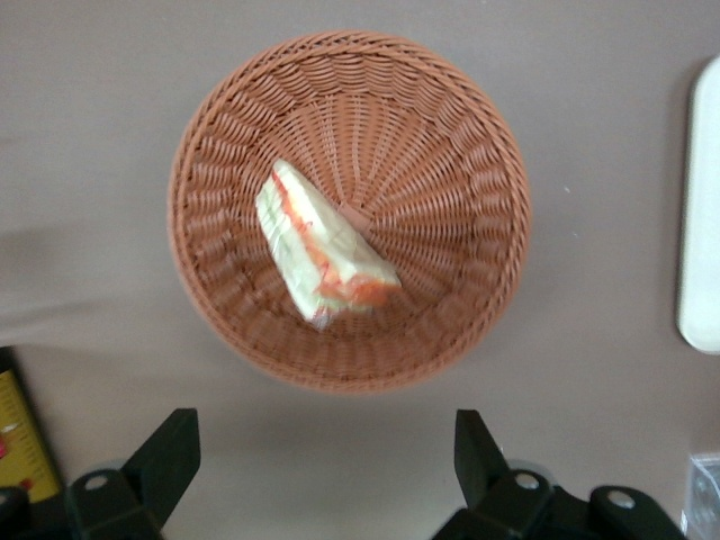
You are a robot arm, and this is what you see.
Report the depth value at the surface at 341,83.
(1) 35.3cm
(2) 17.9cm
1
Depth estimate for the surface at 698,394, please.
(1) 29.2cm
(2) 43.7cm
2
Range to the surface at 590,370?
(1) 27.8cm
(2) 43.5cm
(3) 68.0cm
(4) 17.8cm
2
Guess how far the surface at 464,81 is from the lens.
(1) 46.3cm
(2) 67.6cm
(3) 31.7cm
3
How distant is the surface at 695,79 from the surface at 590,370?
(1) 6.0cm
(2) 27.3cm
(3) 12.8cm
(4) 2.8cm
2
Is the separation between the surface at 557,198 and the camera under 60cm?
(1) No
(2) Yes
2
